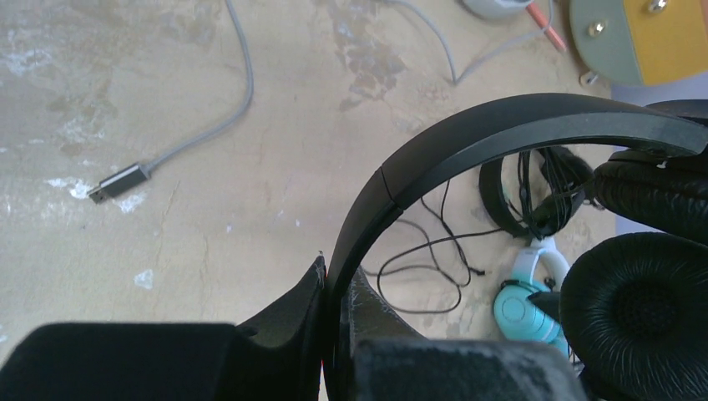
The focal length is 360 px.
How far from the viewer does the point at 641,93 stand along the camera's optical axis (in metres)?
0.680

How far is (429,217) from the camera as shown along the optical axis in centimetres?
47.4

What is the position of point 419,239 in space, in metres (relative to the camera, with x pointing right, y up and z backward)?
(0.078, -0.046, -0.464)

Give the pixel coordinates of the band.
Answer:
(467, 138)

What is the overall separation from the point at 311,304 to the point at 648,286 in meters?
0.141

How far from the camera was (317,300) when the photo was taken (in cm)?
10.4

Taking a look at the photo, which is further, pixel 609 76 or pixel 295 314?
pixel 609 76

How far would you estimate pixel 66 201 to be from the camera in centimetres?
29.7

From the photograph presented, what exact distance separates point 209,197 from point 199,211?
0.017 metres

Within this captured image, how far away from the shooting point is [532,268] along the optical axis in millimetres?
487

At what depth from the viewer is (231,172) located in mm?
360

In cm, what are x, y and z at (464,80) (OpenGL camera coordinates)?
(15.1, 17.6, -51.1)

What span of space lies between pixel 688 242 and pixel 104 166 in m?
0.395

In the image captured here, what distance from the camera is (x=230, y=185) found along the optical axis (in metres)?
0.359

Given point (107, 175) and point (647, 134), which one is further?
point (107, 175)

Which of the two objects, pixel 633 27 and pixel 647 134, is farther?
pixel 633 27

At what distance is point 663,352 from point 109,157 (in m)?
0.394

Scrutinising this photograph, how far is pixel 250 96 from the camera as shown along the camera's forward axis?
371mm
